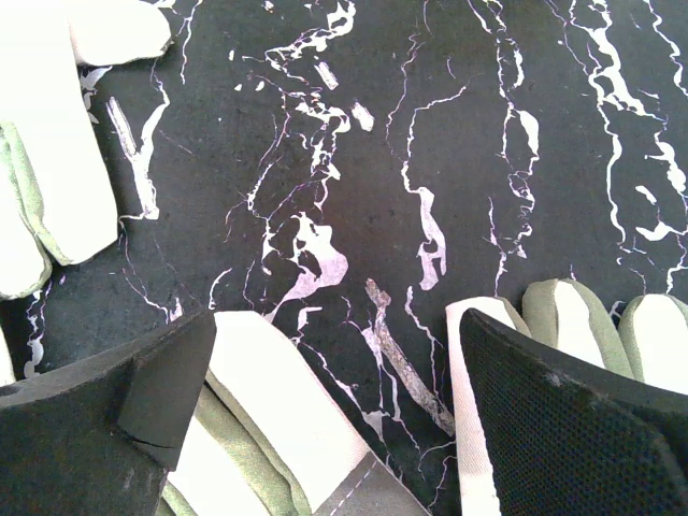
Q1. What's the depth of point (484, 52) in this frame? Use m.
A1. 0.238

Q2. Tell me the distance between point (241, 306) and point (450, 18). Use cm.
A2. 20.6

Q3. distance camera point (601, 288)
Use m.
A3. 0.190

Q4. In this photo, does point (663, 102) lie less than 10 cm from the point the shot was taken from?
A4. nope

